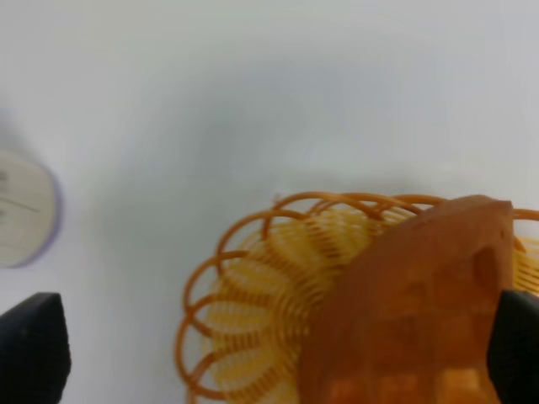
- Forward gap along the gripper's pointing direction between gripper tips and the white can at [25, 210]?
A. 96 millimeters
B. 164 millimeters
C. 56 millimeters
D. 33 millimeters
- B
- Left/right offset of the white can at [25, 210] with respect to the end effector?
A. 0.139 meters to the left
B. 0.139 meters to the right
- A
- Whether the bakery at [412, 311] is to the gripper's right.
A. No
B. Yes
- B
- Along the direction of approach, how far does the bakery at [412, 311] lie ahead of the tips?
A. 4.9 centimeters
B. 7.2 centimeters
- A
